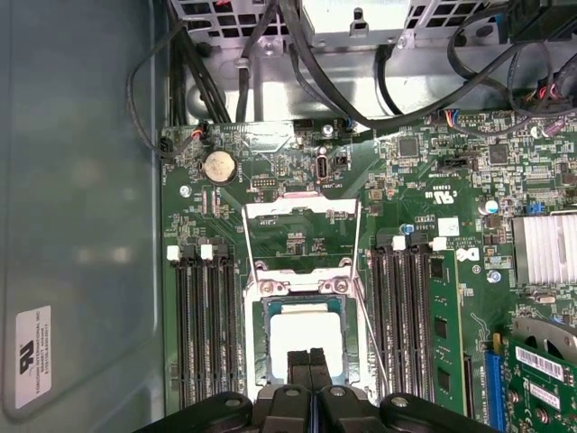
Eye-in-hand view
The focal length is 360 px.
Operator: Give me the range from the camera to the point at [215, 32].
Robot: 240 mm.
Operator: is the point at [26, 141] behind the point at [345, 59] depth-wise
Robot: No.
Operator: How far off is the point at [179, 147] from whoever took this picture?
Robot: 219 mm.
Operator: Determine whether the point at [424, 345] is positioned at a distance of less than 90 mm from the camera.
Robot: No.
